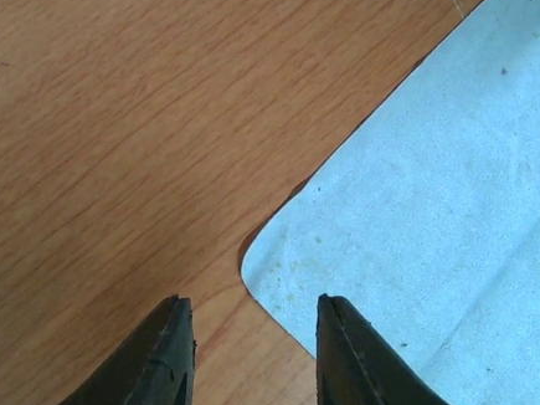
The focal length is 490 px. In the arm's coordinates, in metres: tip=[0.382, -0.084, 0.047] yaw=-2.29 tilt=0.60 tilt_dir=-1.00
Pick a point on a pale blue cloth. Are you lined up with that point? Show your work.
Pale blue cloth: pixel (479, 218)
Going straight down, the gripper lands at: (228, 300)
Error right in the picture ≈ 0.077 m
Error up in the picture ≈ 0.021 m
Picture right, in the arm's axes = (cos(yaw), sin(yaw)) = (cos(-2.29), sin(-2.29)) = (-0.659, -0.752)
Picture up, in the arm's axes = (-sin(yaw), cos(yaw)) = (0.752, -0.659)
Move = error right × picture right + error up × picture up = 0.077 × (-0.659, -0.752) + 0.021 × (0.752, -0.659) = (-0.035, -0.072) m
Target = tip + move = (0.382, -0.084) + (-0.035, -0.072) = (0.347, -0.156) m
Distance to move = √((-0.035)² + (-0.072)²) = 0.080 m
Lined up (within 0.02 m)? 0.080 ≥ 0.02, so no
